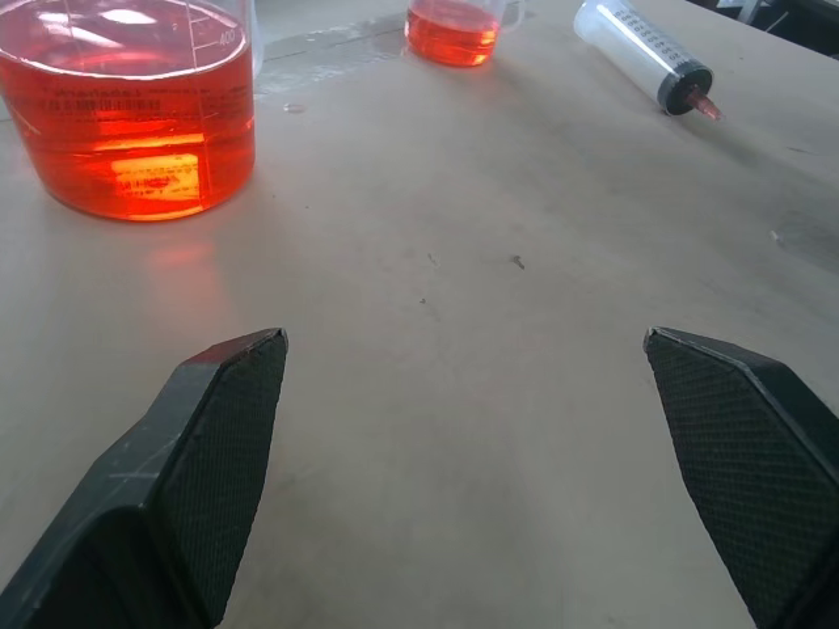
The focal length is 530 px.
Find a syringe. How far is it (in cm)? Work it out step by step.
Pixel: (660, 66)
Opposite edges: (634, 82), (671, 39)
Span in pixels = sqrt((671 - 634)^2 + (82 - 39)^2) = 57 px
Real span ≈ 3.5 cm
Depth = focal length * real span / span in pixels = 530 * 3.5 / 57 = 32.5 cm
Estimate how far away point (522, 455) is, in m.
0.14
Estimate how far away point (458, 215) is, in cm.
21.1
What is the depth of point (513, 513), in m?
0.13
